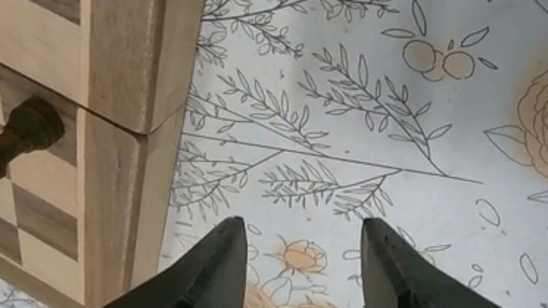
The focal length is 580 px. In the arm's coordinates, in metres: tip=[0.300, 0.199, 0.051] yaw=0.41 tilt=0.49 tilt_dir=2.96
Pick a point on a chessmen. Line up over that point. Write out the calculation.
Chessmen: pixel (33, 128)
Where the gripper would land: (355, 149)
Offset right in the picture: about -0.093 m
Offset up in the picture: about 0.007 m
Picture right, in the arm's axes = (cos(yaw), sin(yaw)) = (cos(0.41), sin(0.41)) = (0.917, 0.399)
Picture up, in the arm's axes = (-sin(yaw), cos(yaw)) = (-0.399, 0.917)
Move = offset right * picture right + offset up * picture up = -0.093 * (0.917, 0.399) + 0.007 * (-0.399, 0.917) = (-0.088, -0.031) m
Target = tip + move = (0.300, 0.199) + (-0.088, -0.031) = (0.212, 0.168) m
Length of the move = sqrt((-0.088)^2 + (-0.031)^2) = 0.093 m
Lined up to begin with (within 0.02 m)? 0.093 >= 0.02, so no
